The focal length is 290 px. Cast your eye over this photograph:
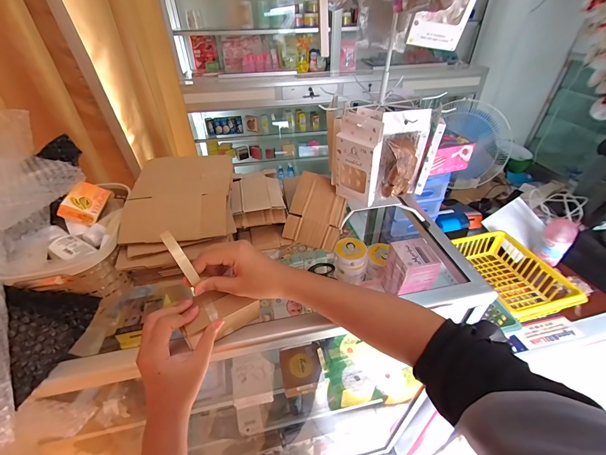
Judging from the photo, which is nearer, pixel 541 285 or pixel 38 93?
pixel 38 93

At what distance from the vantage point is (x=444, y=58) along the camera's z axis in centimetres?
202.2

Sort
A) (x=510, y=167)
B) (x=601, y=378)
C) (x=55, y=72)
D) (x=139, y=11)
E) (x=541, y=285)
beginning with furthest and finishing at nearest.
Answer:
1. (x=510, y=167)
2. (x=601, y=378)
3. (x=139, y=11)
4. (x=541, y=285)
5. (x=55, y=72)

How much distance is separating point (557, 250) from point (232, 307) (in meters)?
0.85

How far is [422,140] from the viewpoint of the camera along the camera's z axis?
0.46 metres

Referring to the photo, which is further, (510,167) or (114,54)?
(510,167)

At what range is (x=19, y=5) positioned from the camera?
559 mm

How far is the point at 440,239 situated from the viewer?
0.54 metres

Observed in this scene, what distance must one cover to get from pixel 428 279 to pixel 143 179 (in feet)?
1.87

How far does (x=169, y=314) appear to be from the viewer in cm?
35.2

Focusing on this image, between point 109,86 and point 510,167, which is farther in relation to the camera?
point 510,167

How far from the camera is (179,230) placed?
0.45m

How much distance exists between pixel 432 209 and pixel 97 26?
1109 millimetres

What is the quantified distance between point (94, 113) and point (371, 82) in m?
1.45

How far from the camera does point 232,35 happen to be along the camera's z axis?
182.6cm

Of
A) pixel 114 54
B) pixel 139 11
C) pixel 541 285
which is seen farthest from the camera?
pixel 139 11

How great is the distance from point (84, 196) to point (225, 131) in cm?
147.4

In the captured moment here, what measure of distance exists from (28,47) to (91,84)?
160 mm

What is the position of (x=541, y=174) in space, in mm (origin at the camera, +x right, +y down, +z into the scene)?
(1802, -398, 2172)

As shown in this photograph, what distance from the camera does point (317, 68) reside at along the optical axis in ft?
5.96

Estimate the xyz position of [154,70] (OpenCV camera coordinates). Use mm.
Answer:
(-609, -642, 1181)

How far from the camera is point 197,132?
2.04m

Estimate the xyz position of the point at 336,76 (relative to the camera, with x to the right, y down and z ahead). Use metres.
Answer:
(0.206, -0.934, 1.777)
